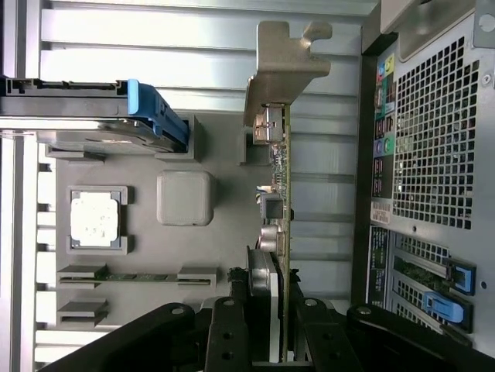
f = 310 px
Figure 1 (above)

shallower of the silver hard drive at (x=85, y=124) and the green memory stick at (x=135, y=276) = silver hard drive
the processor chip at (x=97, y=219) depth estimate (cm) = 28.0
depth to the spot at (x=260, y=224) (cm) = 30.0
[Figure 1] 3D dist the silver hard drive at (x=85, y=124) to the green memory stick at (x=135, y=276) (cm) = 18.0
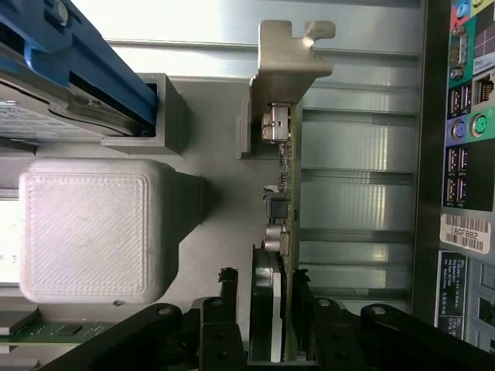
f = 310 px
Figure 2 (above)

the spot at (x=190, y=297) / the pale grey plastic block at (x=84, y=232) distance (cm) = 15.6
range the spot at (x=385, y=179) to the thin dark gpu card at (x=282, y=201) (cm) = 10.9
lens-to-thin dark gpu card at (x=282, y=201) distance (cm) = 12.6
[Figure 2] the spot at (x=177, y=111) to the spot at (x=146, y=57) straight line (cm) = 5.3
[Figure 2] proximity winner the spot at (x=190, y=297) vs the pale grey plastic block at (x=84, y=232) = pale grey plastic block at (x=84, y=232)
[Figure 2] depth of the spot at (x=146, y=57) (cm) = 20.0
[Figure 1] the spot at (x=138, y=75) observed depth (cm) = 30.0
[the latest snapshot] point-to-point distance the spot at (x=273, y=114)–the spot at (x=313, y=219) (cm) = 10.5
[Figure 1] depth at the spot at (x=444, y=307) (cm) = 17.3
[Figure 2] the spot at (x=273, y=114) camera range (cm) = 11.7
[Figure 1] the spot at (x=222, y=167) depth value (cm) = 29.8
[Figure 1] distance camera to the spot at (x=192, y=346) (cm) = 9.7
